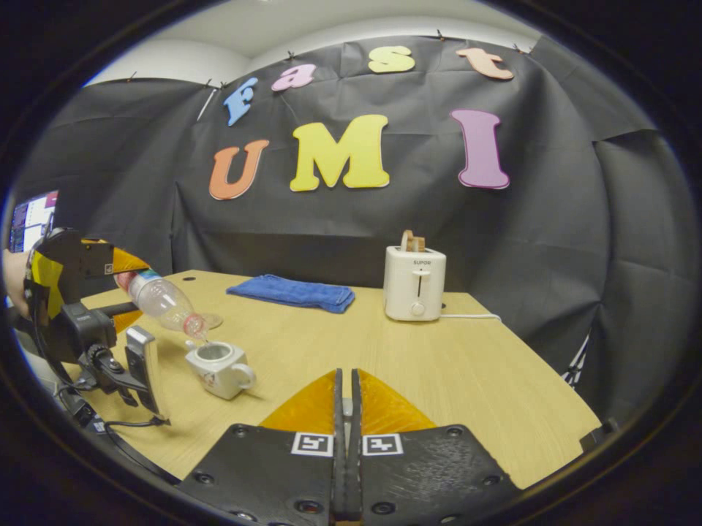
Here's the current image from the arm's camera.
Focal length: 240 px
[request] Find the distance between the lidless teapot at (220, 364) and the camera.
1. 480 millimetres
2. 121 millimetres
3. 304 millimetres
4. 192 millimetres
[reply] 4. 192 millimetres
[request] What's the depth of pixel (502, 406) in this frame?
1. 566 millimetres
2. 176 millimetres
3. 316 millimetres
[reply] 2. 176 millimetres
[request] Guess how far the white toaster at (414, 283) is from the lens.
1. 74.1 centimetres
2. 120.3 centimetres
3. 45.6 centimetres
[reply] 3. 45.6 centimetres
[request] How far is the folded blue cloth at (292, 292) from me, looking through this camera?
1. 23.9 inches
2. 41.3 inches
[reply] 1. 23.9 inches
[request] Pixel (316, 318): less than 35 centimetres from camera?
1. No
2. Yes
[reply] 1. No
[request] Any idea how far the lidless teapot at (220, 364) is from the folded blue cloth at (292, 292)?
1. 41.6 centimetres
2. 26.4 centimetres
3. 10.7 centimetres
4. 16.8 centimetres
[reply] 1. 41.6 centimetres
